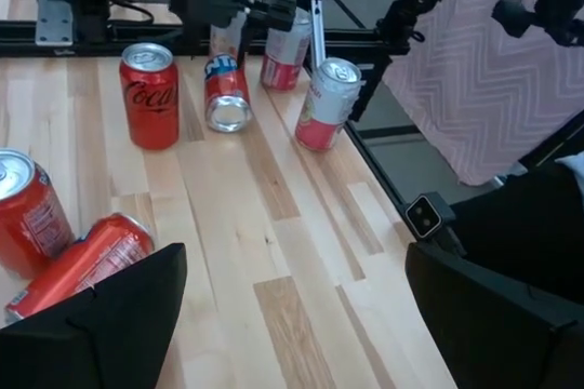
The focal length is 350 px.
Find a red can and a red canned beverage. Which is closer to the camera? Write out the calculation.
Red can: pixel (287, 43), depth ≈ 56.7 cm
Red canned beverage: pixel (116, 244), depth ≈ 30.7 cm
Comparison: 30.7 < 56.7
Closer to the camera: red canned beverage
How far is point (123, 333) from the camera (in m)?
0.069
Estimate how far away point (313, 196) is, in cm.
48.1
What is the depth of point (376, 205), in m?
0.492
